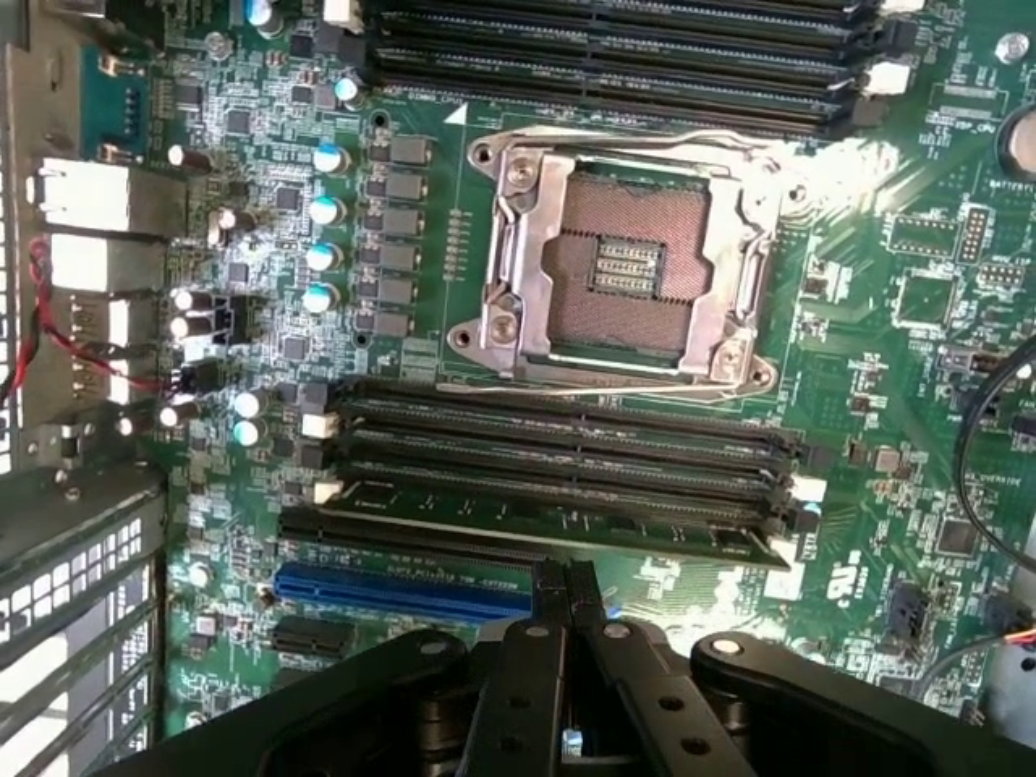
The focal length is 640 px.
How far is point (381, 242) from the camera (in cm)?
19.5
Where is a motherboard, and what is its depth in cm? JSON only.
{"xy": [656, 308], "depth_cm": 19.4}
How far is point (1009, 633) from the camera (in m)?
0.20
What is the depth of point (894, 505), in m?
0.20
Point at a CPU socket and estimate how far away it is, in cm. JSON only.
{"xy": [632, 246], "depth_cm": 19.2}
